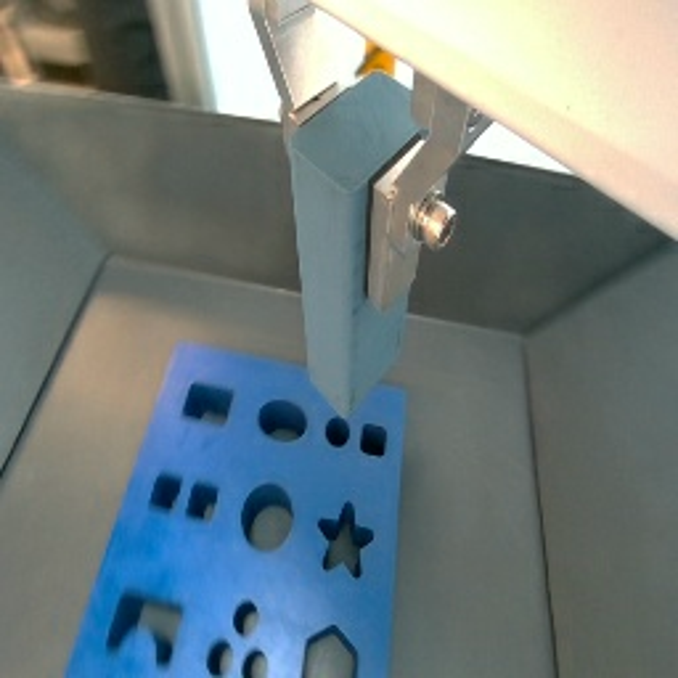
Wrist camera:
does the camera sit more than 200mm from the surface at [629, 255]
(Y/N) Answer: Y
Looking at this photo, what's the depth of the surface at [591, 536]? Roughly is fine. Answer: 350mm
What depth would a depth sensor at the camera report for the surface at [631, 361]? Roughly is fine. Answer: 375mm
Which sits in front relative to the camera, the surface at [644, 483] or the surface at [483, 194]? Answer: the surface at [644, 483]
